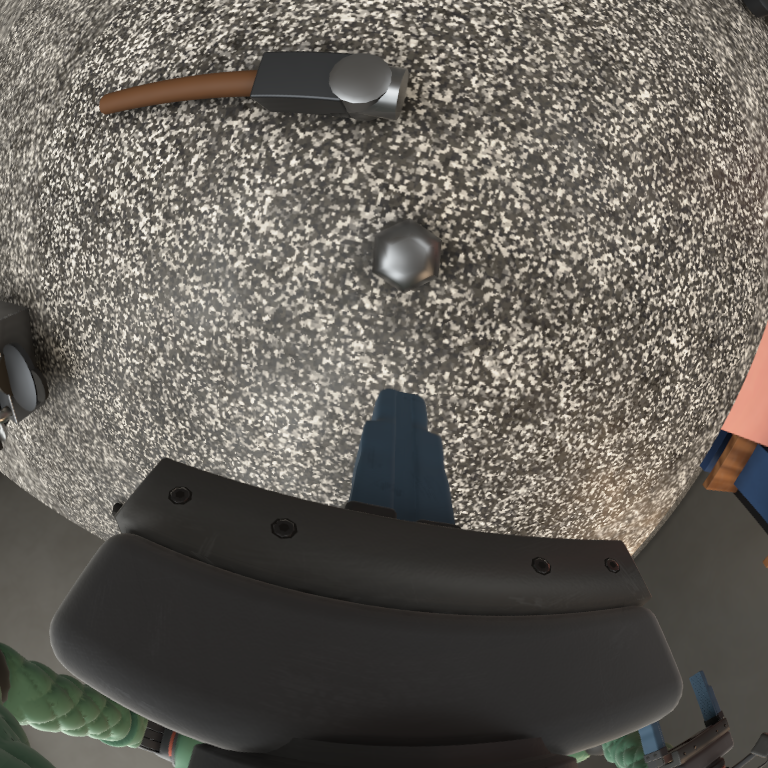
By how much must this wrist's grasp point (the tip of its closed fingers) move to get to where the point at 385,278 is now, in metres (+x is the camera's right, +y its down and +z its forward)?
(-0.005, -0.080, 0.064)

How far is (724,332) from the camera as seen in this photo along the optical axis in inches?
8.72

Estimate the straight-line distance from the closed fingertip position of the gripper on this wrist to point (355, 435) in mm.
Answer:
138

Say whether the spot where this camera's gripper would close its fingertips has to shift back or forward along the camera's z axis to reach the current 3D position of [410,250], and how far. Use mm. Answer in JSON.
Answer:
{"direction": "forward", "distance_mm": 51}

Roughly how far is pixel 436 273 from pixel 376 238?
4.4cm

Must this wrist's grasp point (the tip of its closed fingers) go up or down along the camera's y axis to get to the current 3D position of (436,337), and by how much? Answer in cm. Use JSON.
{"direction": "up", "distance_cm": 4.5}

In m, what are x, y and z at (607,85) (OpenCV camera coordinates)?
(0.167, -0.222, 0.150)

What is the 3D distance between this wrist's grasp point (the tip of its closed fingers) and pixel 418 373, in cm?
10.9

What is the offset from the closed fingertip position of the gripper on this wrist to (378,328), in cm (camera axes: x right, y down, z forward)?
(-1.0, -5.1, 9.2)

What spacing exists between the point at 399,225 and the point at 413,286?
0.134 feet

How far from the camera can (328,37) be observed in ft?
0.50

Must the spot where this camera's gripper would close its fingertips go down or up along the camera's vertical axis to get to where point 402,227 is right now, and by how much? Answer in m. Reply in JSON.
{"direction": "up", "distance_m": 0.109}

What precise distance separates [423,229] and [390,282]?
0.04 metres

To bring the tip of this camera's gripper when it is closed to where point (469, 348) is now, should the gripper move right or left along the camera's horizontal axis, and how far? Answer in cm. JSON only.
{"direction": "right", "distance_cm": 5.6}

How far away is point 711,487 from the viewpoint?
2.001ft

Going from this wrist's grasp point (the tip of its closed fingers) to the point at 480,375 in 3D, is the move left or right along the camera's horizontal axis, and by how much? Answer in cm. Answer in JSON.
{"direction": "right", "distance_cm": 6.7}

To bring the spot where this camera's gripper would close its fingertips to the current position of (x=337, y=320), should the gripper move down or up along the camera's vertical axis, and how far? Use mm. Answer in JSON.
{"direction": "up", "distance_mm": 57}

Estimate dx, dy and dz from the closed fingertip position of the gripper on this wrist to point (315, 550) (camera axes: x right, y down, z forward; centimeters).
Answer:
(-1.8, 1.6, -9.9)

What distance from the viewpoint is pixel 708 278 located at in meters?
0.20

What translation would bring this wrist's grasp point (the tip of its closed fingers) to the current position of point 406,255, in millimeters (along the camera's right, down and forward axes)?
(8, -91, 52)
